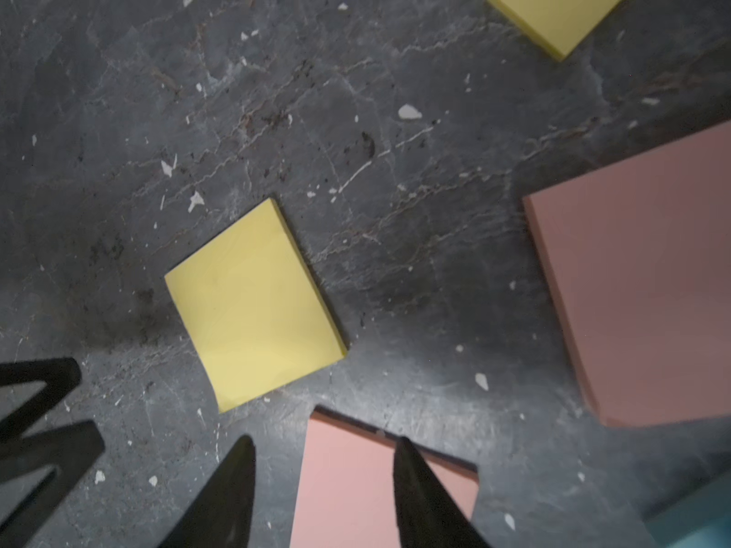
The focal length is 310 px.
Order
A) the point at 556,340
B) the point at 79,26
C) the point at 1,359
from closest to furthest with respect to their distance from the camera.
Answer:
1. the point at 556,340
2. the point at 79,26
3. the point at 1,359

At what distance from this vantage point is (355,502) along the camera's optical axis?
0.150 metres

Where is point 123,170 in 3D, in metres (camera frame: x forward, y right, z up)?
(0.161, -0.140, 0.056)

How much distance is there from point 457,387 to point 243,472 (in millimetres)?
92

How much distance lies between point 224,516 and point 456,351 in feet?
0.328

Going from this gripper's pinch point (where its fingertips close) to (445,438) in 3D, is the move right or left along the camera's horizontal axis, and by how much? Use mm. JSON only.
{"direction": "right", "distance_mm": 46}

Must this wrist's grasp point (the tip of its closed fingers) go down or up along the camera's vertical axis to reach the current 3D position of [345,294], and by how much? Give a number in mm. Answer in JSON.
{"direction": "up", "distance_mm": 42}

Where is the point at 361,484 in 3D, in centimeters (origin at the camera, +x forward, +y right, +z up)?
(14.9, -0.3, -9.4)

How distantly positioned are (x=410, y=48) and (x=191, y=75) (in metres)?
0.108

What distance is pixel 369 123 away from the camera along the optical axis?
0.431ft

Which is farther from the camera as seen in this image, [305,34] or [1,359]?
[1,359]

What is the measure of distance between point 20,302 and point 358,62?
10.89 inches

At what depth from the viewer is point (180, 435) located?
173 mm

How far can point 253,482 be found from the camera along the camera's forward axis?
0.088 meters

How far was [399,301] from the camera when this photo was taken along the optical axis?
137mm

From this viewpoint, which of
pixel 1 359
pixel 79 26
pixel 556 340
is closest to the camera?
pixel 556 340

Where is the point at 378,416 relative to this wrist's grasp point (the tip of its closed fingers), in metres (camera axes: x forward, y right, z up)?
(0.051, 0.017, -0.011)

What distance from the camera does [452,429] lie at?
13.9 cm

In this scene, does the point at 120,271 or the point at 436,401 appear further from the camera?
the point at 120,271

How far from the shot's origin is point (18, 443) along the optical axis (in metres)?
0.102

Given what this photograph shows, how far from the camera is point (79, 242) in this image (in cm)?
17.5

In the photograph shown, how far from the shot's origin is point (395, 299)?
13.7cm

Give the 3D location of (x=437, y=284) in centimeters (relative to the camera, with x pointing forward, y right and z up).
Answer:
(13.3, 2.9, -0.4)

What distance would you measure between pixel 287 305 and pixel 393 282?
0.168 feet

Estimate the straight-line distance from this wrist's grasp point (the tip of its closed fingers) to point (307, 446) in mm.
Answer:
69

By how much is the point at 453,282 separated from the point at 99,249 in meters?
0.205
